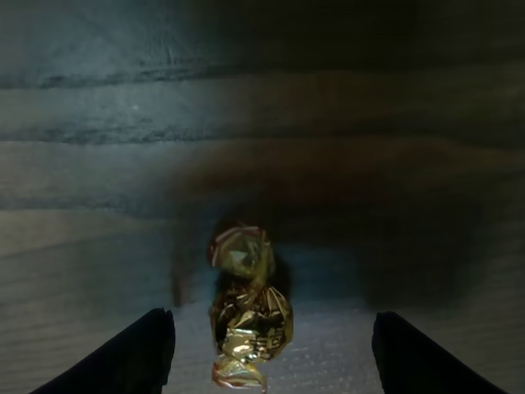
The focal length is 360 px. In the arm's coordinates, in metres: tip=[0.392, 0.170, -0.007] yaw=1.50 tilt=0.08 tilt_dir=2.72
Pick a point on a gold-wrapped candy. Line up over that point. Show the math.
Gold-wrapped candy: pixel (247, 300)
Where the gripper would land: (279, 313)
Offset right in the image ≈ -0.009 m
Offset up in the image ≈ 0.007 m
Image right, in the arm's axes = (cos(yaw), sin(yaw)) = (cos(1.50), sin(1.50)) = (0.071, 0.997)
Image up, in the arm's axes = (-sin(yaw), cos(yaw)) = (-0.997, 0.071)
Move = offset right * image right + offset up * image up = -0.009 * (0.071, 0.997) + 0.007 * (-0.997, 0.071) = (-0.008, -0.008) m
Goal = tip + move = (0.392, 0.170) + (-0.008, -0.008) = (0.384, 0.162) m
Length of the move = sqrt((-0.008)^2 + (-0.008)^2) = 0.011 m
Already lined up (within 0.02 m)? 0.011 < 0.02, so yes
